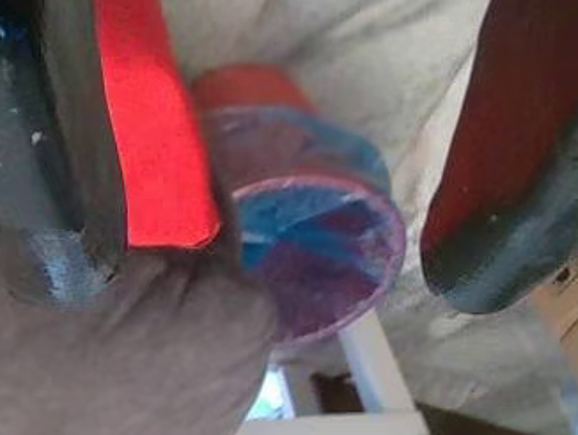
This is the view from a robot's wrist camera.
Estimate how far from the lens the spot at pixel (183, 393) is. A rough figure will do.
about 34 cm
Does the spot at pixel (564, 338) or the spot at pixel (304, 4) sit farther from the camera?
the spot at pixel (564, 338)
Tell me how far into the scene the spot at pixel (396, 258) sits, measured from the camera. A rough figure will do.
about 77 cm
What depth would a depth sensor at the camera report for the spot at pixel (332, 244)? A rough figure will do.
about 81 cm
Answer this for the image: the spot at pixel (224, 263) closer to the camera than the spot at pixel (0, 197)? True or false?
false
